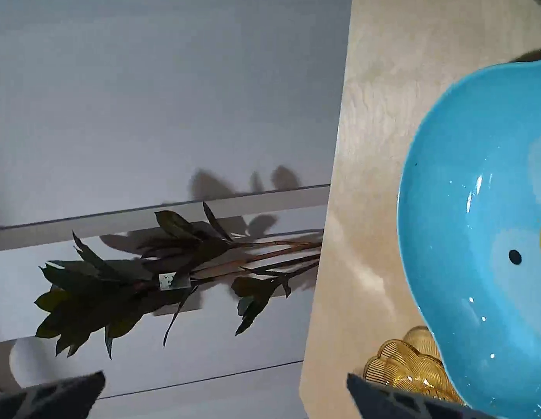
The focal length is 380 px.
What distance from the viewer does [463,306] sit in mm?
299

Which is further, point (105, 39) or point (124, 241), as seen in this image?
point (124, 241)

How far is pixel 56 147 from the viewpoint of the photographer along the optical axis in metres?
1.47

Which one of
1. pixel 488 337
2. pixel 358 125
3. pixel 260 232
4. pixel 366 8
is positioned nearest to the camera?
pixel 488 337

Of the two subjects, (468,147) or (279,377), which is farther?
(279,377)

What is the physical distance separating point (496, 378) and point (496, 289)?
0.07 metres

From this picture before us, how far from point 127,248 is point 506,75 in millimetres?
1525

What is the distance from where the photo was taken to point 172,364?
2.19m

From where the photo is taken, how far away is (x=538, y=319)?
0.26 meters

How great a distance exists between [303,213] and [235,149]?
16.28 inches

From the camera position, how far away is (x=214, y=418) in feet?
7.39

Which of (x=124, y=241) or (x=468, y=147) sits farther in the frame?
(x=124, y=241)

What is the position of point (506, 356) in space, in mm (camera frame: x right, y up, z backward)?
(178, -104, -266)

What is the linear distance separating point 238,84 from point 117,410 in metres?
1.97

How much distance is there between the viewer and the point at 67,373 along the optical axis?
1974 mm

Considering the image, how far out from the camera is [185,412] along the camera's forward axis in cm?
214.8

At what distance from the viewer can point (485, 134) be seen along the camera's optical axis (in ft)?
0.91

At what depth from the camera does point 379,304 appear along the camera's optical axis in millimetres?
465

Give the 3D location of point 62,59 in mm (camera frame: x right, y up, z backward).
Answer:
(-754, 574, -1344)

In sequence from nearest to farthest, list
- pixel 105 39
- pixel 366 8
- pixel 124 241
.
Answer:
pixel 366 8
pixel 105 39
pixel 124 241

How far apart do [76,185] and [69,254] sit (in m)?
0.30

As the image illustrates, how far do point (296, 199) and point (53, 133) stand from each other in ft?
3.53

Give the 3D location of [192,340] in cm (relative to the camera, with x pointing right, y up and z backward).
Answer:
(-45.2, -77.1, -214.7)
